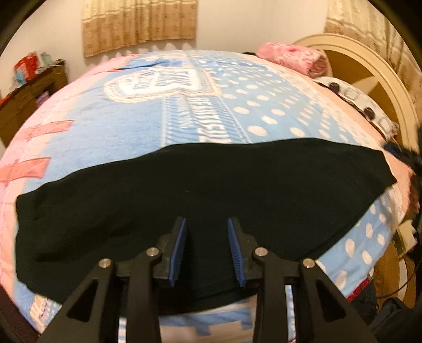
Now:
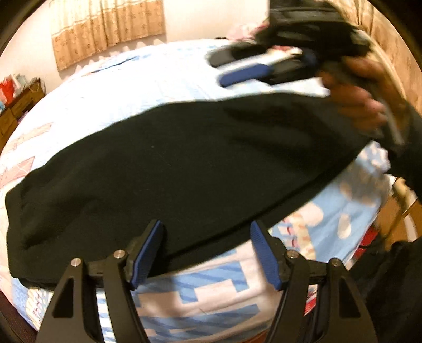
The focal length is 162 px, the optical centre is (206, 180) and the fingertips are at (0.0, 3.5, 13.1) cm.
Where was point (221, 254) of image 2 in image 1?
[237, 302]
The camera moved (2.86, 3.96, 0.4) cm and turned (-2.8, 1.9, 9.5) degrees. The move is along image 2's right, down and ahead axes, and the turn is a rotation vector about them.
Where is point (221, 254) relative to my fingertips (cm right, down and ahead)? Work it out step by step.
Same point in image 1: (237, 302)
Lens distortion: too large to triangulate
Depth ≈ 11.4 cm
Right of the camera ≈ 1.2 cm
Down from the camera ≈ 5.6 cm
Offset = (right, down, depth) - fingertips = (1.2, 5.6, 11.4) - (0.0, 3.5, 13.1) = (1.2, 2.1, -1.7) cm
If I closed now, would that point be between the fingertips? maybe
